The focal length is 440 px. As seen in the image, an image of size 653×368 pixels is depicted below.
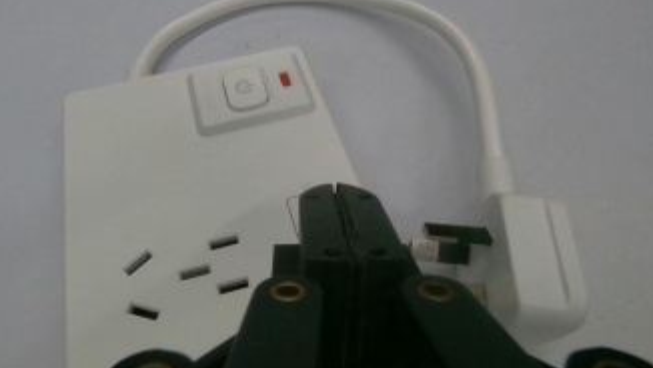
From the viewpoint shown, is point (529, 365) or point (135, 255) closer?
point (529, 365)

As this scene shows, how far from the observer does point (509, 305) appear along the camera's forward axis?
107mm

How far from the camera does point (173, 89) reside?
0.145 m

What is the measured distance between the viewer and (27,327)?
0.124 meters

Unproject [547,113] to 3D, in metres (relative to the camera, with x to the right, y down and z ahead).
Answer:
(0.087, -0.028, 0.180)

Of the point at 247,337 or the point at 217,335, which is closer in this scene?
the point at 247,337

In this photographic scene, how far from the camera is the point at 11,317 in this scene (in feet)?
0.410

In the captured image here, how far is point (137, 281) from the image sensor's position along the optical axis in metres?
0.109

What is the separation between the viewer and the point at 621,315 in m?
0.138

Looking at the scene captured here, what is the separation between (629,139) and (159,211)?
0.569 ft

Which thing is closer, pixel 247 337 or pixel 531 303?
pixel 247 337

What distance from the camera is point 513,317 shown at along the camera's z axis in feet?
0.346

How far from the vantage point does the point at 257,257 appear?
4.51 inches

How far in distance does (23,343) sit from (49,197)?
0.168ft

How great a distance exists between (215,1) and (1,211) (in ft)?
0.434

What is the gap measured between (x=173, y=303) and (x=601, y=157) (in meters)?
0.159

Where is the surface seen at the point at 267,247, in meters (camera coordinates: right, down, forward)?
(-0.016, 0.017, 0.116)
